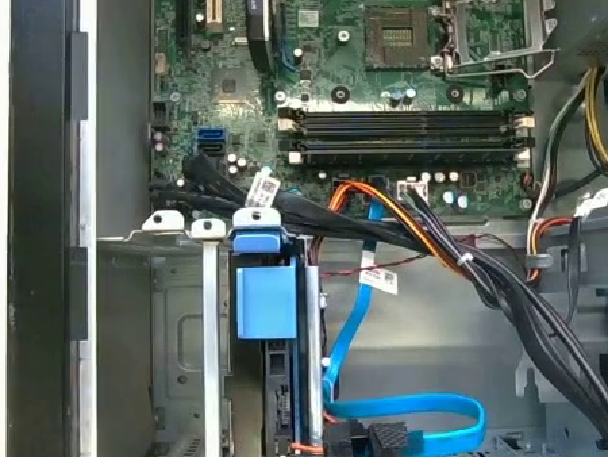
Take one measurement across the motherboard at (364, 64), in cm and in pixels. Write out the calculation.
True span ≈ 23.6 cm
Endpoints: (154, 64), (526, 64)
Span in pixels = 526 − 154 = 372 px
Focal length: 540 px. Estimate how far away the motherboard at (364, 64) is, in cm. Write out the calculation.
Depth = focal length × true span ÷ span in pixels = 540 × 23.6 ÷ 372 = 34.3 cm
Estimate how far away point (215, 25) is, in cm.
33.4
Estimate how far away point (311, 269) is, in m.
0.209
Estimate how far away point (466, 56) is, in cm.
34.3
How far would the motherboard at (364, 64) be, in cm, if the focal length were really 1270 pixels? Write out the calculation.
Depth = focal length × true span ÷ span in pixels = 1270 × 23.6 ÷ 372 = 80.6 cm
